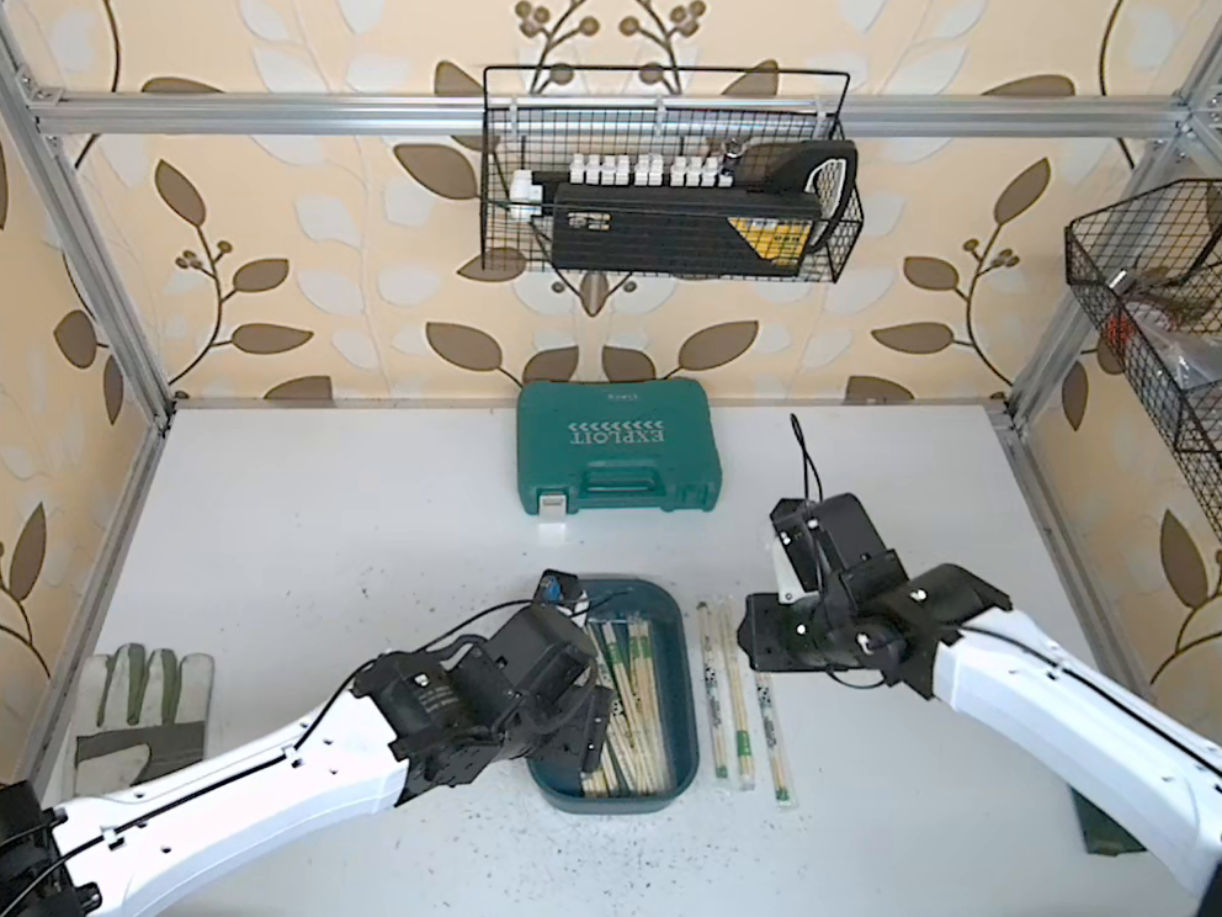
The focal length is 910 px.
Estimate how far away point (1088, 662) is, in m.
0.99
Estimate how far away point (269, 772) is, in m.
0.49
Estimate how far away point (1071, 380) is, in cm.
118.9
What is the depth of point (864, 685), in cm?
72.2
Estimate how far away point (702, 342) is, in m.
1.18
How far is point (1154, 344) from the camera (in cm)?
75.0
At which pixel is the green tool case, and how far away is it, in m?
(584, 444), 1.117 m
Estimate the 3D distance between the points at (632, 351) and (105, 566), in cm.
72.4
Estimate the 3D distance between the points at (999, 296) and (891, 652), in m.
0.72
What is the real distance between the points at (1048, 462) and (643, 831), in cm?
78.7
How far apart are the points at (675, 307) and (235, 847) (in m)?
0.85
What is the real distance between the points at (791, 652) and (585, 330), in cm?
56.5
